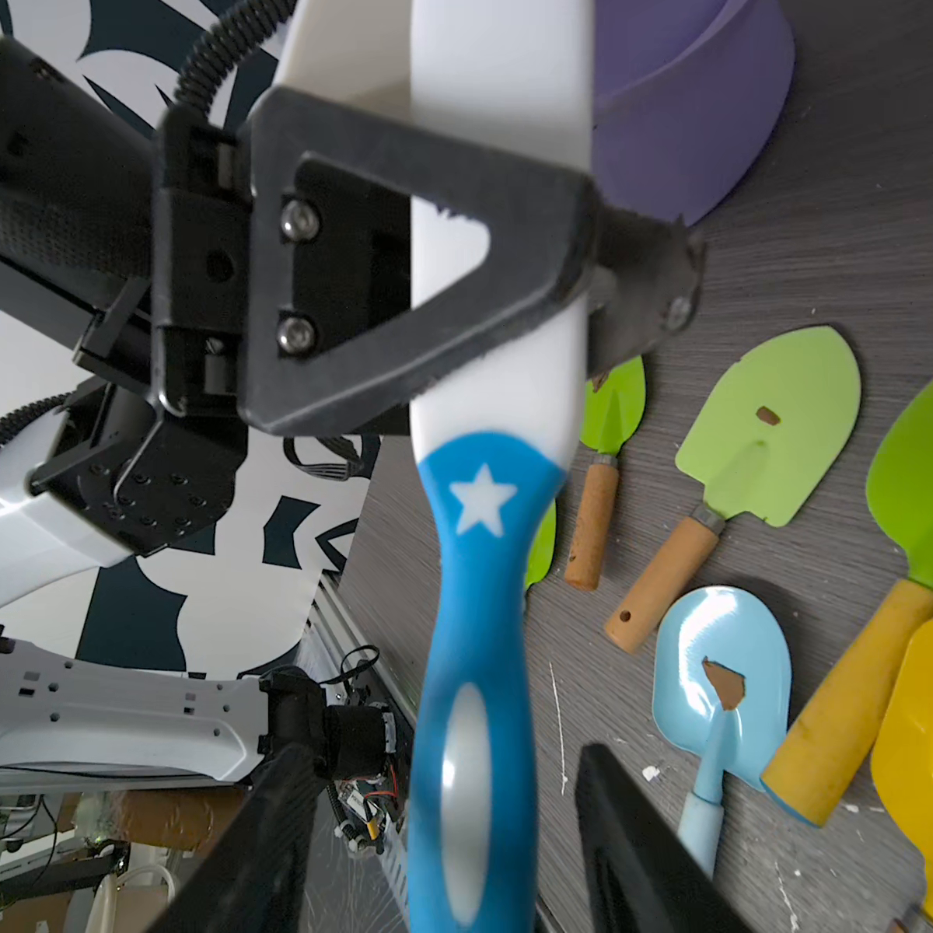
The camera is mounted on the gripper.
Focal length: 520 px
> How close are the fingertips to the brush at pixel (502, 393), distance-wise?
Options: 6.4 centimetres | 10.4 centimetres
6.4 centimetres
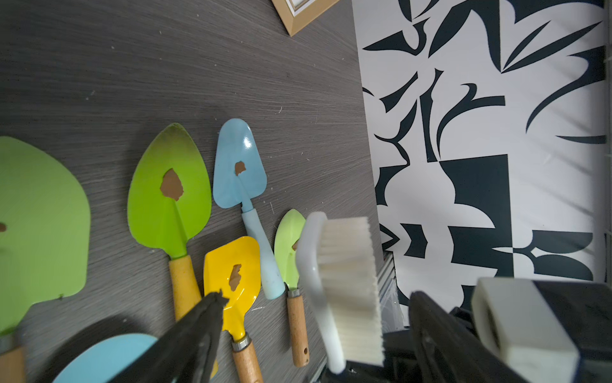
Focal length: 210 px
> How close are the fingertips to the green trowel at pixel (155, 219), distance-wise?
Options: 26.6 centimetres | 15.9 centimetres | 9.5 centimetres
15.9 centimetres
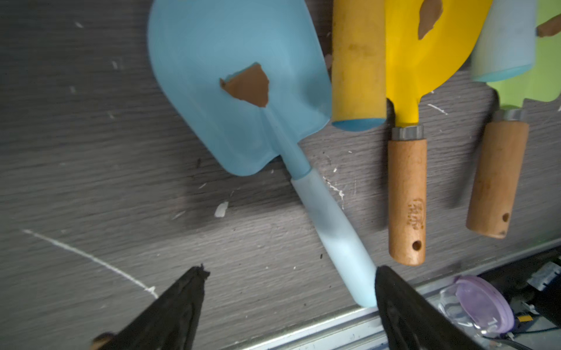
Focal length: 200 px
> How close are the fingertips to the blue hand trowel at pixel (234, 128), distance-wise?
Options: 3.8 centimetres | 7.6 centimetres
7.6 centimetres
